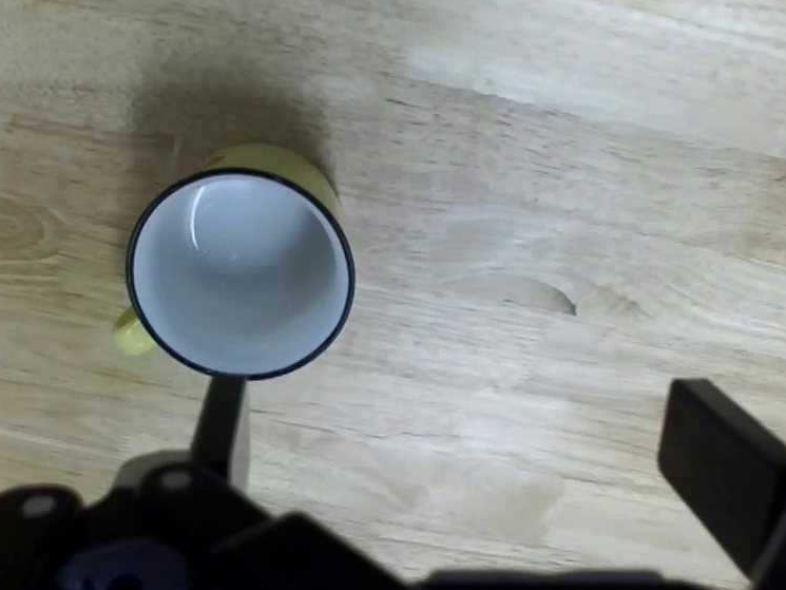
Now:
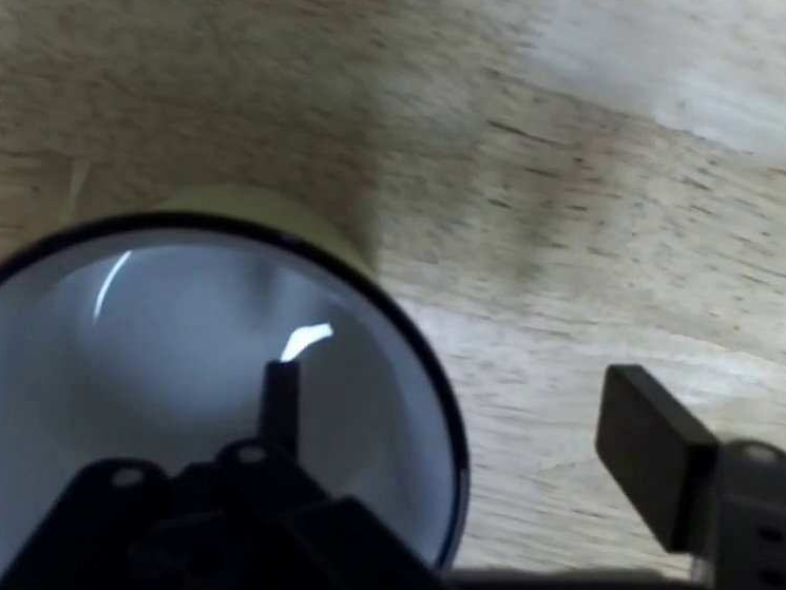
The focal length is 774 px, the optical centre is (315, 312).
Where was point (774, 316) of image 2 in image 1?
[557, 191]
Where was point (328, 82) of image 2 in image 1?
[300, 86]
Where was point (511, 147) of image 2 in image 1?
[400, 111]
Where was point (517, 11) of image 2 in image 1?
[395, 40]
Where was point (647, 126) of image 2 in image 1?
[472, 94]
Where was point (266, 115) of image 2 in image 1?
[270, 106]
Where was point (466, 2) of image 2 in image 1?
[368, 39]
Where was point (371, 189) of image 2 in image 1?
[328, 139]
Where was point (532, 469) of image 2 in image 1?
[432, 286]
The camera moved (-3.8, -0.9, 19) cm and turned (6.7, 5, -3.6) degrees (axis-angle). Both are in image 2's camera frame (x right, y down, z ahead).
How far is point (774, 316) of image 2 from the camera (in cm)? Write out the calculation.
Same point in image 1: (557, 191)
Lens distortion: small
With the camera's turn undone = (557, 191) rotated by (-6.7, -5, 3.6) degrees = (487, 297)
Shift in x = 487 - 774 = -287 px
Pixels from centre = 487 - 315 = 172 px
Depth = (focal length × move right - pixels from centre × move ahead) / shift = (774 × (-3.8) - 172 × 19) / (-287) = (-2941.2 - 3268) / (-287) = -6209.2 / (-287) = 21.6 cm
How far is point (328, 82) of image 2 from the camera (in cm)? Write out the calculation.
Same point in image 1: (300, 86)
Lens distortion: small
With the camera's turn undone = (300, 86) rotated by (-6.7, -5, 3.6) degrees = (245, 178)
Shift in y = 178 - 82 = 96 px
Pixels from centre = 178 - 312 = -134 px
Depth = (focal length × move down - pixels from centre × move ahead) / shift = (774 × (-0.9) - (-134) × 19) / 96 = (-696.6 - (-2546)) / 96 = 1849.4 / 96 = 19.3 cm
